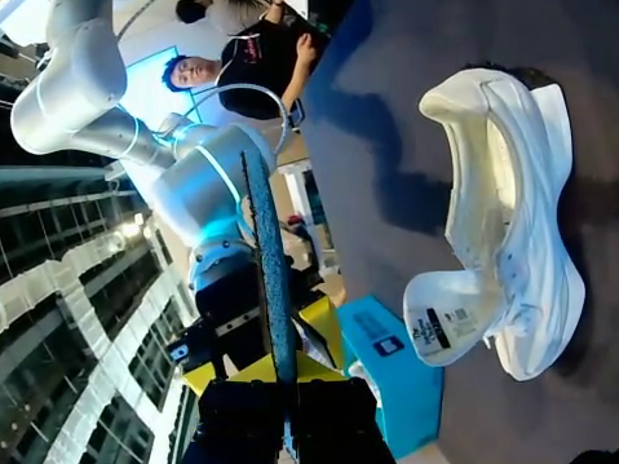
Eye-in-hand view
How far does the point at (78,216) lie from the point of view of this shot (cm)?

408.3

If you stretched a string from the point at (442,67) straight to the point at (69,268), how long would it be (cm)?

507.9

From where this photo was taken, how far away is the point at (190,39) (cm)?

159.3

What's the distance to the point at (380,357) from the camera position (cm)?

49.7

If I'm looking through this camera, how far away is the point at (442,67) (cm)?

24.8

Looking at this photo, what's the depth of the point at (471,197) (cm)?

19.6

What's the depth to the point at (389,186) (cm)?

49.1

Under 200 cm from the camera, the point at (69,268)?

No.

